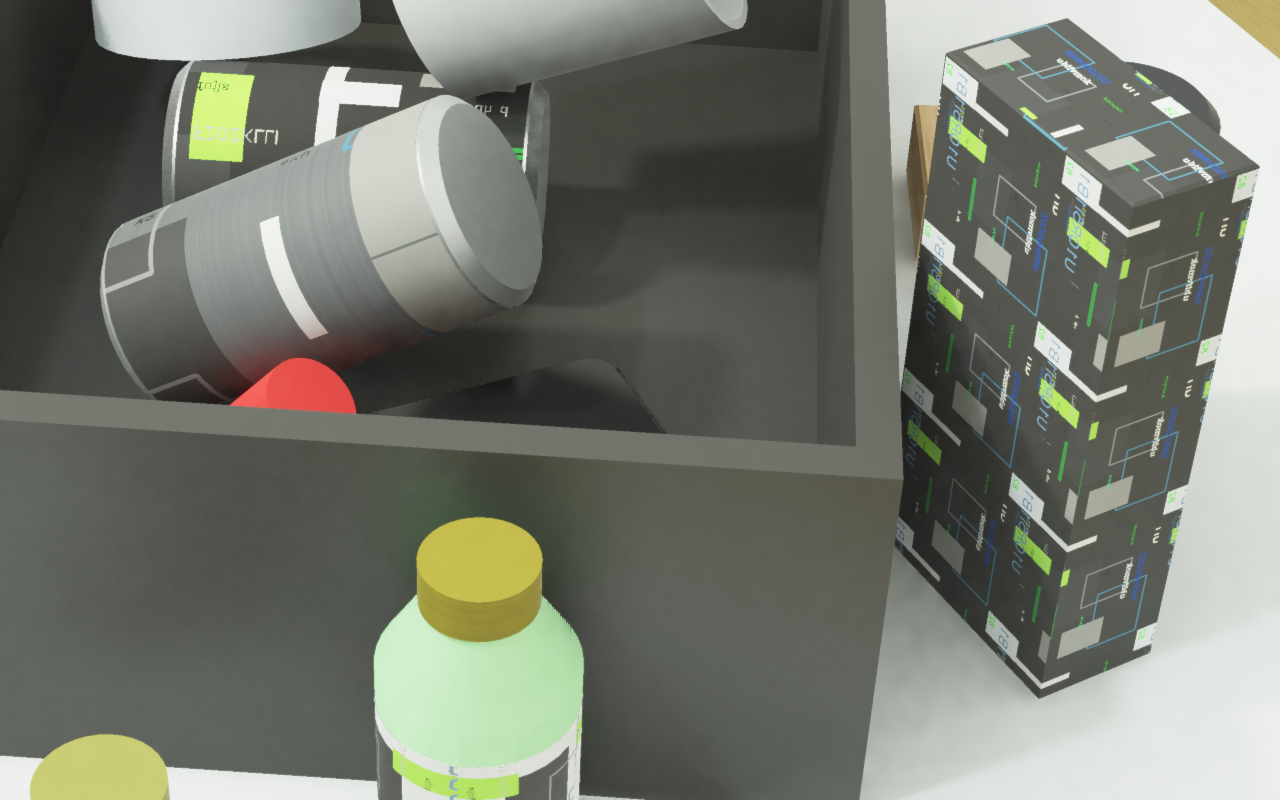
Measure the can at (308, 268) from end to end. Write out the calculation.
Actual size ≈ 13.4 cm
Opposite edges: (114, 346), (527, 181)
Size in the image = √((527 - 114)² + (346 - 181)²) = 445 px
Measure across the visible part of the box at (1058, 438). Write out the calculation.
Actual size ≈ 18.4 cm
Opposite edges: (1026, 685), (1110, 51)
Size in the image = √((1110 - 1026)² + (685 - 51)²) = 640 px
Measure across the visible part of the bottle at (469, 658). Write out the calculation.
Actual size ≈ 5.1 cm
Opposite edges: (374, 658), (582, 658)
Size in the image = 582 - 374 = 208 px
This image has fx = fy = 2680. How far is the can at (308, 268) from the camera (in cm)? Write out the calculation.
Depth = focal length × actual size / size in the image = 2680 × 13.4 / 445 = 80.7 cm
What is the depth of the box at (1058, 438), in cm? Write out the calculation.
Depth = focal length × actual size / size in the image = 2680 × 18.4 / 640 = 77.0 cm
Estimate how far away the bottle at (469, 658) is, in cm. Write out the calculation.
Depth = focal length × actual size / size in the image = 2680 × 5.1 / 208 = 65.7 cm
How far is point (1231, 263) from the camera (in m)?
0.691
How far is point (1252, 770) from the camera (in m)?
0.747
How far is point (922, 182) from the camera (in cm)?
91.7
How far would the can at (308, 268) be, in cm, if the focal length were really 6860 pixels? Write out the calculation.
Depth = focal length × actual size / size in the image = 6860 × 13.4 / 445 = 206.6 cm
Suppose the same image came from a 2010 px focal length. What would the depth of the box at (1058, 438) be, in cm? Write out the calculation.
Depth = focal length × actual size / size in the image = 2010 × 18.4 / 640 = 57.8 cm
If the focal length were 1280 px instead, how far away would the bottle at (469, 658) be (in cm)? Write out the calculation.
Depth = focal length × actual size / size in the image = 1280 × 5.1 / 208 = 31.4 cm
